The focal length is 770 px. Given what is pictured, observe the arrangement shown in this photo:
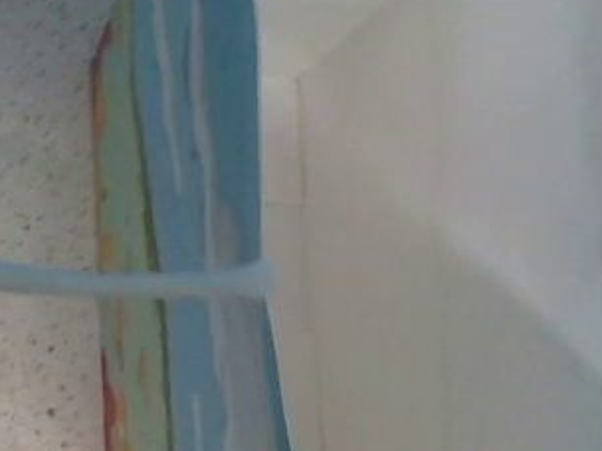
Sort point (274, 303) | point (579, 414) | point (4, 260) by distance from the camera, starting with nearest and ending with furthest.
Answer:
point (579, 414), point (4, 260), point (274, 303)

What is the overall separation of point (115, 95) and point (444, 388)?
0.563ft

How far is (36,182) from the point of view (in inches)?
14.56

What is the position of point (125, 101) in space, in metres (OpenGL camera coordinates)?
(-0.062, 0.044, -0.282)

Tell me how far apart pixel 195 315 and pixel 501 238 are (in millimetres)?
114

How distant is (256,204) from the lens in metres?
0.128

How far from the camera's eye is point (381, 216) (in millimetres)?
340

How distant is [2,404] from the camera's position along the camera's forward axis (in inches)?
13.69

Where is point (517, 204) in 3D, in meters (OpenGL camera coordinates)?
(0.072, 0.007, -0.251)

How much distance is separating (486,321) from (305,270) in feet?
0.512

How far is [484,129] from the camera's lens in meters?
0.265

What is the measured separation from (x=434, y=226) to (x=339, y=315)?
3.93 inches

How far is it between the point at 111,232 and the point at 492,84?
16.5cm

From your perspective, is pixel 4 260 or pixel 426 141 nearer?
pixel 426 141

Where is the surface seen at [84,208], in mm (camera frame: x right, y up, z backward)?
(-103, 8, -376)

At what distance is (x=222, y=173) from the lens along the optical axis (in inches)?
5.95

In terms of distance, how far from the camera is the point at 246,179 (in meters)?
0.133

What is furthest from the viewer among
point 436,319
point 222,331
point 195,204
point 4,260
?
point 4,260

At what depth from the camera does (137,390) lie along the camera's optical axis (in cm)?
28.0

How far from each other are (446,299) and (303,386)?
0.133 meters

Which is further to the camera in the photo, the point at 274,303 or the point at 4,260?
the point at 274,303

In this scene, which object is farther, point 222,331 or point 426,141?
point 426,141

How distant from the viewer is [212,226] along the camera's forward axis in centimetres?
16.4
